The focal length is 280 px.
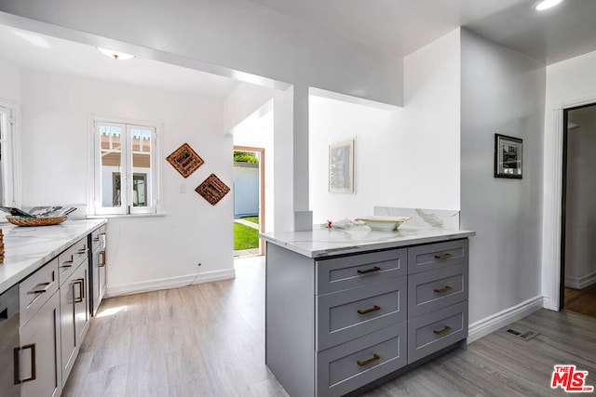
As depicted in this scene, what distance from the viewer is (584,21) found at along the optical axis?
2.15m

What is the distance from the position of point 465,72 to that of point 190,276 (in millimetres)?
3756

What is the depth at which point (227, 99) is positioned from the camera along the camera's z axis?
380 centimetres

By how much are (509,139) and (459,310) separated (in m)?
1.62

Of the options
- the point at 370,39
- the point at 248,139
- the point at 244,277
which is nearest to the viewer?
the point at 370,39

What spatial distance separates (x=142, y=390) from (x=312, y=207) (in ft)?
9.88

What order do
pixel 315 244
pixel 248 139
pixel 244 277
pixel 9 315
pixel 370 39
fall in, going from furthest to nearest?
pixel 248 139
pixel 244 277
pixel 370 39
pixel 315 244
pixel 9 315

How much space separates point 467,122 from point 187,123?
126 inches

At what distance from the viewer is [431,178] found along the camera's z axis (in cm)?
239

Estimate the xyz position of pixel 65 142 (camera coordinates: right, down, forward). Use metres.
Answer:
(-2.56, -0.61, 3.10)

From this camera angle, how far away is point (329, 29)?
2.19 metres

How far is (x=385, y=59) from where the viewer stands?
8.37ft

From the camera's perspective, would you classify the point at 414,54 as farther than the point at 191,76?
No

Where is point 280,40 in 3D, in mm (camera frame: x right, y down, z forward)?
(-124, -1138, 2027)

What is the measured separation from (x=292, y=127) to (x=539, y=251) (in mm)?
2929

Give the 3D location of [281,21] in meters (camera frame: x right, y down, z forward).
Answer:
(-0.12, -1.27, 2.02)

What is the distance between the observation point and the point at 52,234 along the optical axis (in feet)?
6.40

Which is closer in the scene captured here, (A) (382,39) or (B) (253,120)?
(A) (382,39)

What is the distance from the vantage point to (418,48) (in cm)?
250

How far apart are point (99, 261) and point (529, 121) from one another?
176 inches

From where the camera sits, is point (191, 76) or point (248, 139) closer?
point (191, 76)

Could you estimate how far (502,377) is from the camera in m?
1.83

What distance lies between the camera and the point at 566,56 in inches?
107
